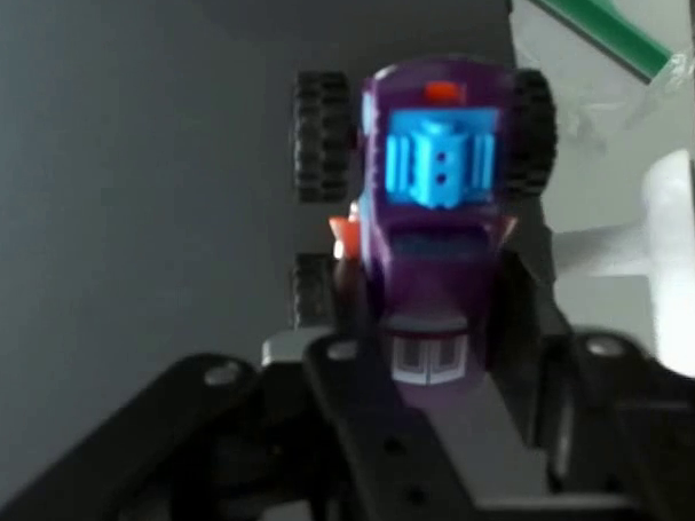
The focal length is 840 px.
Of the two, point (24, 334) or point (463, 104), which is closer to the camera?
point (463, 104)

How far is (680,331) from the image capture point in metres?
0.22

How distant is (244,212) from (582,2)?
10.04 inches

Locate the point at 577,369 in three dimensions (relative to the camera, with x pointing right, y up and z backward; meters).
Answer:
(0.034, -0.016, -0.128)

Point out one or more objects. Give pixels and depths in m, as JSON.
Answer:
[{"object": "purple plastic toy car", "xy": [436, 220], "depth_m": 0.148}]

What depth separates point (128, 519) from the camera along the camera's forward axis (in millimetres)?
94

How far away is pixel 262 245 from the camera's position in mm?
207

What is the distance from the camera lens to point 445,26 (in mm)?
190

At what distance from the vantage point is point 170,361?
0.22 metres

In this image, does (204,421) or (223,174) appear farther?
(223,174)

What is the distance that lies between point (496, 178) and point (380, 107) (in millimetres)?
23

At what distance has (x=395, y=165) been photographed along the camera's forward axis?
14.1cm

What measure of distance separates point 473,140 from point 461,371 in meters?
0.05

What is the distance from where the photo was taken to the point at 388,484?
0.09 meters

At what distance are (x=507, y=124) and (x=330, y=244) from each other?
75 mm

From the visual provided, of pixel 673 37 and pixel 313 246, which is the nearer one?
pixel 313 246

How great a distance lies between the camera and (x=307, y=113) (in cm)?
16.0

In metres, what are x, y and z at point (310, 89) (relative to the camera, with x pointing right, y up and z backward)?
(-0.007, 0.033, -0.162)
